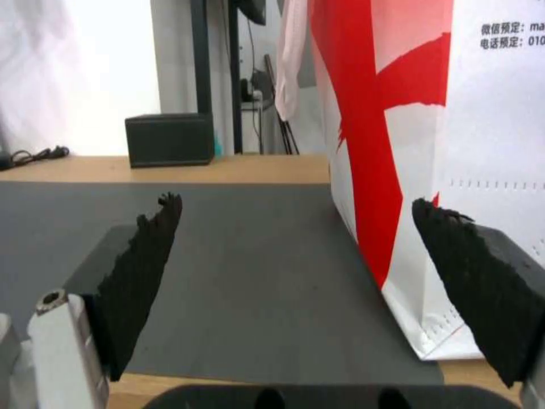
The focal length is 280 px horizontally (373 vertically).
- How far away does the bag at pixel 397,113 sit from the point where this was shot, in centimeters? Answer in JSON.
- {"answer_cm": 19}
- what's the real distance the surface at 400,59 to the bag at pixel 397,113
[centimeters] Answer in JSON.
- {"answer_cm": 3}
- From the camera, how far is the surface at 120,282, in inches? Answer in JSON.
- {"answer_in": 3}
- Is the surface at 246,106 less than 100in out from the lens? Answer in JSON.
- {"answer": true}
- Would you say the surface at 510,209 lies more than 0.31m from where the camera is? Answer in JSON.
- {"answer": false}
